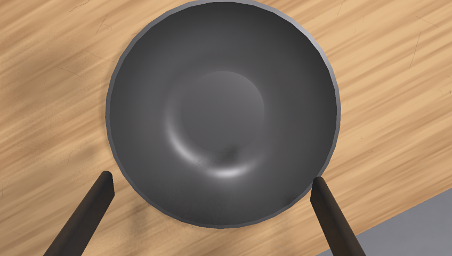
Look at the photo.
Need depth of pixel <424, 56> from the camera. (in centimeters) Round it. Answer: approximately 26 cm
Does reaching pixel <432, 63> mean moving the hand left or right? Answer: right
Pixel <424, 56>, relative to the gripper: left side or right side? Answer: right
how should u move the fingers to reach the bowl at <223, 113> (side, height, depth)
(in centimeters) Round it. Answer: right by 0 cm, up by 1 cm and forward by 10 cm
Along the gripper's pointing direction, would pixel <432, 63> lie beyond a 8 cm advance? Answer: yes
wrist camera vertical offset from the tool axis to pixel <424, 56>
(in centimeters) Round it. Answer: up by 5 cm
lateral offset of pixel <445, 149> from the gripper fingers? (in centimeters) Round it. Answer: right by 21 cm
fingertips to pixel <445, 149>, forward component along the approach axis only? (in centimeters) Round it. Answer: approximately 11 cm
